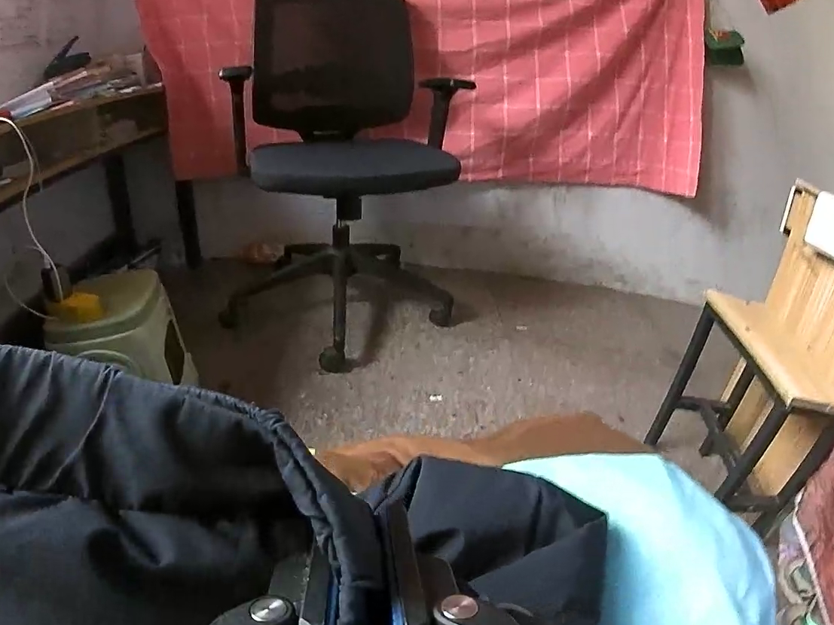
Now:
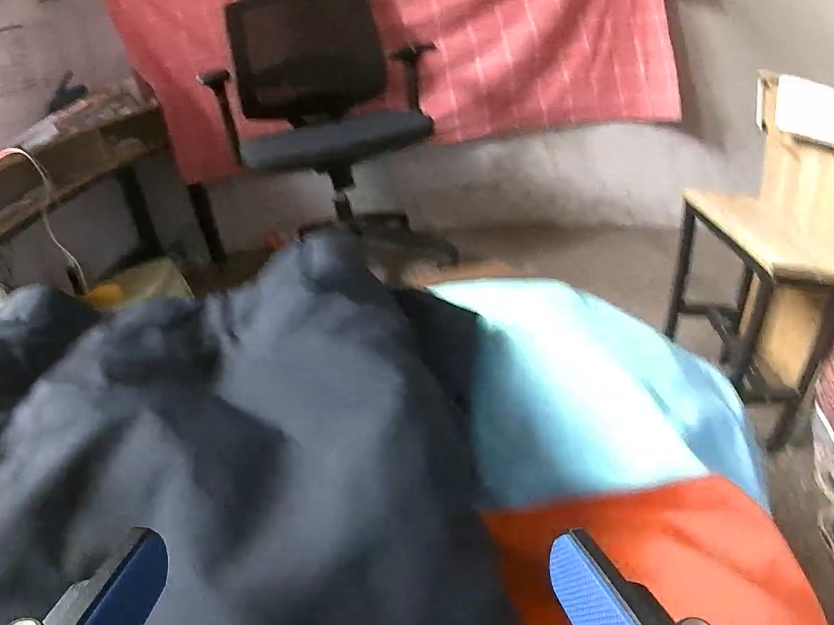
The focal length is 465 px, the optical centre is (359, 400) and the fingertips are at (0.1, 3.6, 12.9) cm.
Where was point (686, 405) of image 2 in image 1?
[754, 597]
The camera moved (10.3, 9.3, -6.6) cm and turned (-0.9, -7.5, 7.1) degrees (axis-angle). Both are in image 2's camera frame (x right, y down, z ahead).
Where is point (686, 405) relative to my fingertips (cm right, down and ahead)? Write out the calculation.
In image 1: (754, 597)
Lens distortion: too large to triangulate
Depth by eye ≈ 23.6 cm
Right of the camera ≈ 20.4 cm
Down from the camera ≈ 0.3 cm
From the fingertips = (right, down, depth) - fingertips = (20.4, 0.3, 23.6) - (0.1, 3.6, 12.9) = (20.3, -3.3, 10.7) cm
Between the fingers? no
